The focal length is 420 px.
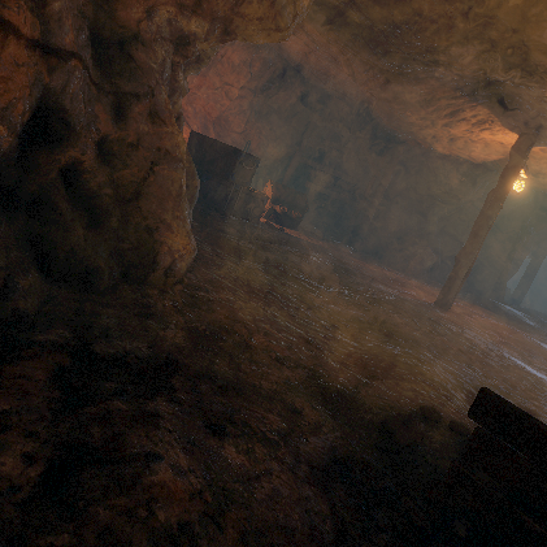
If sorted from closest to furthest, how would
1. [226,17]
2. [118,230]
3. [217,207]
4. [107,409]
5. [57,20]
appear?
[107,409], [57,20], [118,230], [226,17], [217,207]

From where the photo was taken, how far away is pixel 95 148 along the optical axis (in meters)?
3.77

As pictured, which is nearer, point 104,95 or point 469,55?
point 104,95

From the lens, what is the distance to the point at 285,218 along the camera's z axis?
1377 centimetres

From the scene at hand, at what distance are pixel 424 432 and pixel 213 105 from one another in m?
13.6

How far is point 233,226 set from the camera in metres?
9.23

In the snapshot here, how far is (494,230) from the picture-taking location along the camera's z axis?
19.9m

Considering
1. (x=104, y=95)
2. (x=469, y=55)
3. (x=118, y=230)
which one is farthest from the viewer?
(x=469, y=55)

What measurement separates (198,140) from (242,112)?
4.48 meters

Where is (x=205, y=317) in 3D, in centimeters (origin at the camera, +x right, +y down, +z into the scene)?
(-63, 39, 382)

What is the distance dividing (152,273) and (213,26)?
12.7 feet

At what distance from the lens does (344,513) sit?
226 cm

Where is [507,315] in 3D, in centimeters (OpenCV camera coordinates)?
(868, 145, 1631)

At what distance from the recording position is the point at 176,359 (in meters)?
2.97

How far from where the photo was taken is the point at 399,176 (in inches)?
680

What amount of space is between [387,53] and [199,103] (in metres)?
7.61

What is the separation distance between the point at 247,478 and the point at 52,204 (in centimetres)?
259

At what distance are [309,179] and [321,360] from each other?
14865mm

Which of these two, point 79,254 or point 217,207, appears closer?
point 79,254

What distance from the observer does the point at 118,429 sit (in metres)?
1.97

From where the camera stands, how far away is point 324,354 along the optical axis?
4253mm

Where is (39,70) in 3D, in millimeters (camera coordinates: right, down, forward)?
(-1788, -1549, 2934)

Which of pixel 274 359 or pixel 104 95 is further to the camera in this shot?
pixel 104 95
